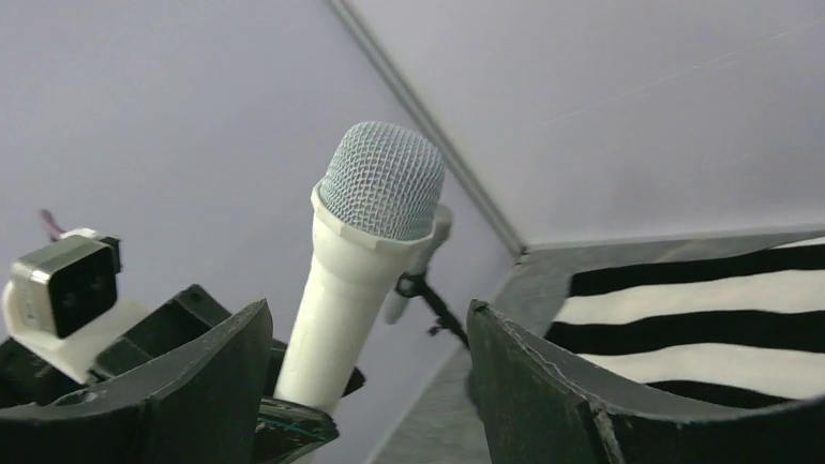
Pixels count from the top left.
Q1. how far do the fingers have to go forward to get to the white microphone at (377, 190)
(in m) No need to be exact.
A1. 0.04

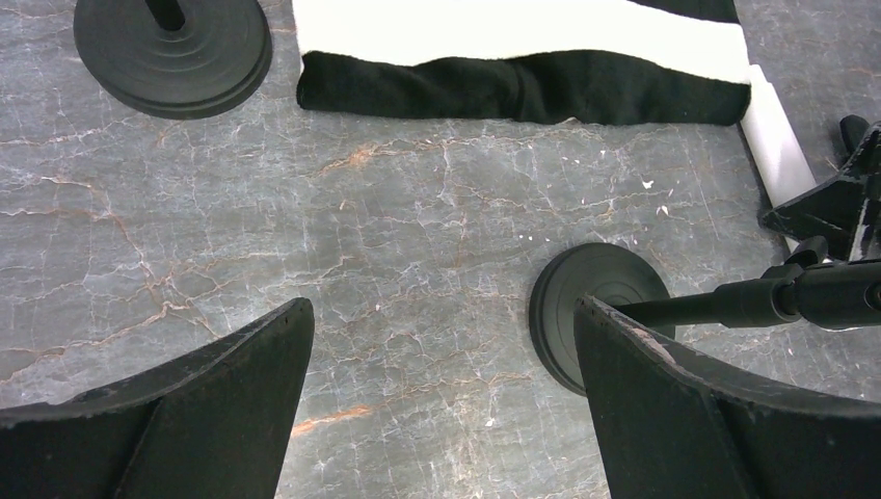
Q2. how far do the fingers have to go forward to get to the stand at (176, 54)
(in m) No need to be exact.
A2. 0.19

